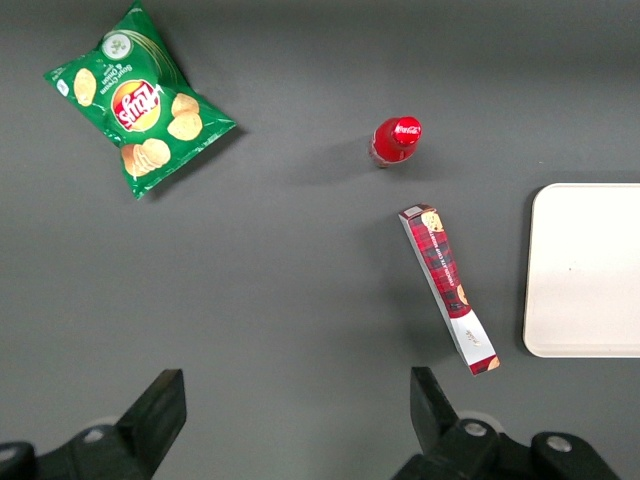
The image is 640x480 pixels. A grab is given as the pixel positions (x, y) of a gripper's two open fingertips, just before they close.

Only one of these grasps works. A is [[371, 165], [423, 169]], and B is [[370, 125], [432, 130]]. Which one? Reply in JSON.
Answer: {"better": "B", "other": "misses"}

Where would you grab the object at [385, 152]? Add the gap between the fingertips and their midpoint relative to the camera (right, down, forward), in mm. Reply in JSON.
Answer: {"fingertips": [[371, 137], [429, 139]], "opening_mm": 65, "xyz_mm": [87, -119, 431]}

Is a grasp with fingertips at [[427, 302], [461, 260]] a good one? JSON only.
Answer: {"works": true}

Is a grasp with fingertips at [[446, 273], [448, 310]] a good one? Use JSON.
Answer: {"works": false, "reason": "too_narrow"}

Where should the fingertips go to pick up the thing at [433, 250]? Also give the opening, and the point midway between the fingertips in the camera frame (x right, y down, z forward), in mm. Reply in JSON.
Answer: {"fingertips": [[429, 299], [465, 283]], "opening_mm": 52, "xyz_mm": [169, 63, 525]}

